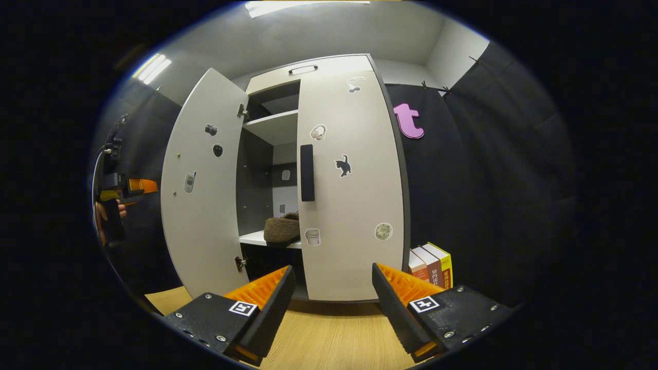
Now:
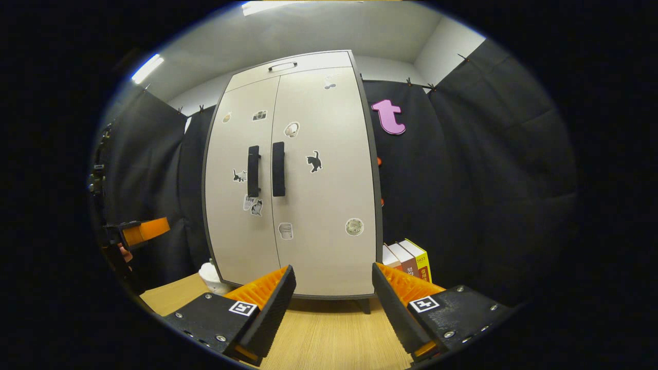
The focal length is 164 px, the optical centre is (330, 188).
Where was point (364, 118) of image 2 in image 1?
[390, 122]
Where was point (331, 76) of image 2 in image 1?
[354, 79]
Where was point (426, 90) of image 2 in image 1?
[442, 93]
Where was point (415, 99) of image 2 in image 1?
[432, 102]
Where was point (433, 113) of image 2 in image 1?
[449, 116]
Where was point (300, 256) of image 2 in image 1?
[327, 261]
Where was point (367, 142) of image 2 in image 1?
[395, 145]
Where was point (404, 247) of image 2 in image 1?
[428, 250]
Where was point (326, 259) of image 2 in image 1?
[354, 264]
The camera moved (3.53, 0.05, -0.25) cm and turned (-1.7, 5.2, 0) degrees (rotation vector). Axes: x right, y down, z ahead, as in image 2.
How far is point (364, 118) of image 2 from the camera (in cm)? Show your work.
Same point in image 1: (390, 122)
Lens distortion: too large to triangulate
Depth by eye ≈ 39.7 cm
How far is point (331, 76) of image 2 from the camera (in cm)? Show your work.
Same point in image 1: (354, 79)
Lens distortion: too large to triangulate
Depth by eye ≈ 41.8 cm
